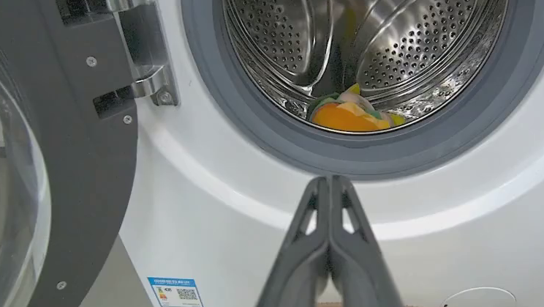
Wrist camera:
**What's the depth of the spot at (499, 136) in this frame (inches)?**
13.7 in

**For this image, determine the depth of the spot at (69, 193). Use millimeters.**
318 mm

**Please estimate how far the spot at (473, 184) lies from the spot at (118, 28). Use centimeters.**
38.5 cm

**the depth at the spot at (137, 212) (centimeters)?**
46.8 cm

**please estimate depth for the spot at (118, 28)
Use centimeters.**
31.1 cm

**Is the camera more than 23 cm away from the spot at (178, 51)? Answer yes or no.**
Yes

